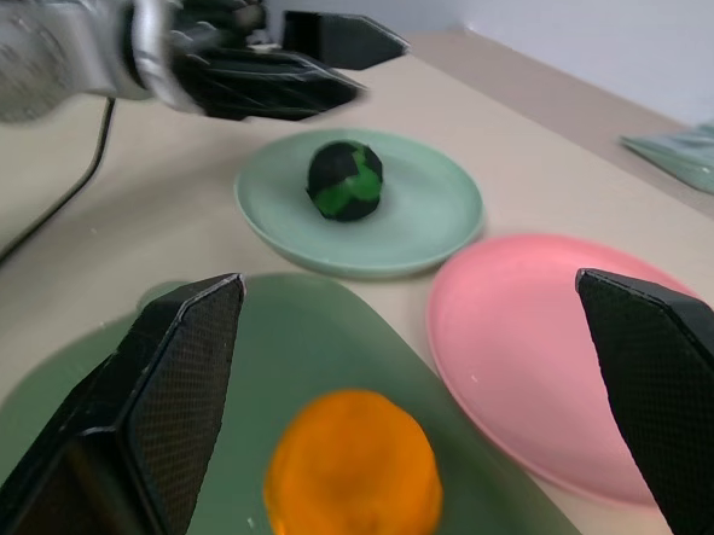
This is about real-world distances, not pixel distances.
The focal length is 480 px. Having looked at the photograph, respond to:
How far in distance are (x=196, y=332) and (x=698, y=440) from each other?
0.074m

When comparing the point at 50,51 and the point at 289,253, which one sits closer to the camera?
the point at 50,51

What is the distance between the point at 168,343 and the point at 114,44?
228mm

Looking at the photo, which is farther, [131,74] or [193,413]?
[131,74]

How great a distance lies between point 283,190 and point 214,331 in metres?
0.320

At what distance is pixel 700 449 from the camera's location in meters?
0.065

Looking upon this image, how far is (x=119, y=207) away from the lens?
1.186 ft

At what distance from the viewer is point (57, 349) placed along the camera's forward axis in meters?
0.265

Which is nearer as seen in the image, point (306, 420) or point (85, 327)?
point (306, 420)

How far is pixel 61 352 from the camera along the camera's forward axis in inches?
10.37

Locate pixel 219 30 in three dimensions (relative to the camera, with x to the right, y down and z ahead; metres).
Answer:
(-0.070, -0.121, 0.240)

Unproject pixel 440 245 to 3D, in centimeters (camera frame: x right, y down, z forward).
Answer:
(6.1, -1.6, 34.9)

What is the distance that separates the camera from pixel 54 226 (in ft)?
1.112

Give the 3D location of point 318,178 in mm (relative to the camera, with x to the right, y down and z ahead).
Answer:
(-28, -65, 348)

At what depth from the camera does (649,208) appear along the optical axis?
426mm

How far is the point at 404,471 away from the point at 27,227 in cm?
31.5

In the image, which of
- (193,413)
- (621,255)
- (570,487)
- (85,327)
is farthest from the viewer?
(621,255)

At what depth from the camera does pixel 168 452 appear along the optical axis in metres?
0.066

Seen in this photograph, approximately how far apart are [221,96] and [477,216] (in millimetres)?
215

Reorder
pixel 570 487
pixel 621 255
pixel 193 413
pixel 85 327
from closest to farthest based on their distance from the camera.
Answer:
pixel 193 413
pixel 570 487
pixel 85 327
pixel 621 255

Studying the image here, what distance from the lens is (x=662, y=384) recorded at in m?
0.072

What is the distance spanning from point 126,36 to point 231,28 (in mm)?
52

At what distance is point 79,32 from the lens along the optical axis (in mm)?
229
